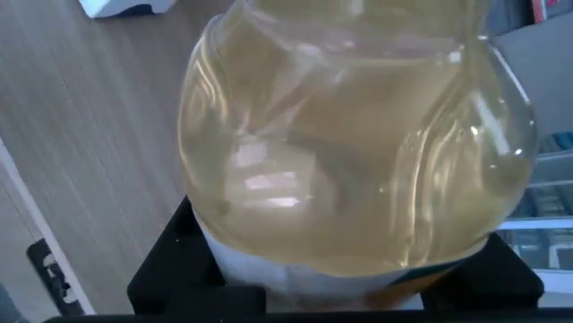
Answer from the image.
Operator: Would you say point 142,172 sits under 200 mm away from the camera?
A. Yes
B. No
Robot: B
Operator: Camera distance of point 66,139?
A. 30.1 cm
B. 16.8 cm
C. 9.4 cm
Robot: A
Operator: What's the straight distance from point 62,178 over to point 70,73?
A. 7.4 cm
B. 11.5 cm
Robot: B
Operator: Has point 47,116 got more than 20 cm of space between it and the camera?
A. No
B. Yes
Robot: B
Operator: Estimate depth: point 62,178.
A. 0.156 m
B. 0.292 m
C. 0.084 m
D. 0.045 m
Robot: B
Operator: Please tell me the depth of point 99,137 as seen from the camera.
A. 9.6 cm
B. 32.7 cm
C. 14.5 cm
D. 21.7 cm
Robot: B
